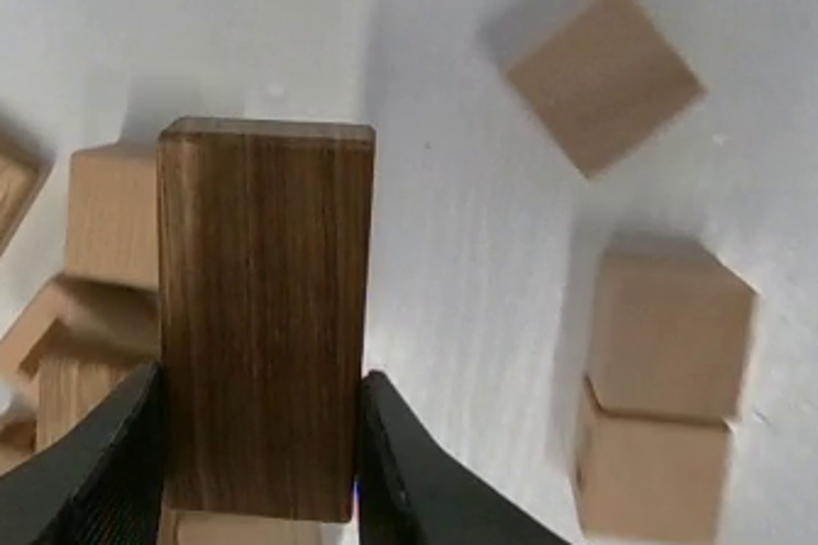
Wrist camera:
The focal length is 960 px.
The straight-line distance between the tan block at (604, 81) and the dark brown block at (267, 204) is four inches.
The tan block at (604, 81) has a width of one inch.
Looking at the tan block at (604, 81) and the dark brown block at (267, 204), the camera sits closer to the dark brown block.
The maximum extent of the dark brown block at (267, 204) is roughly two inches.
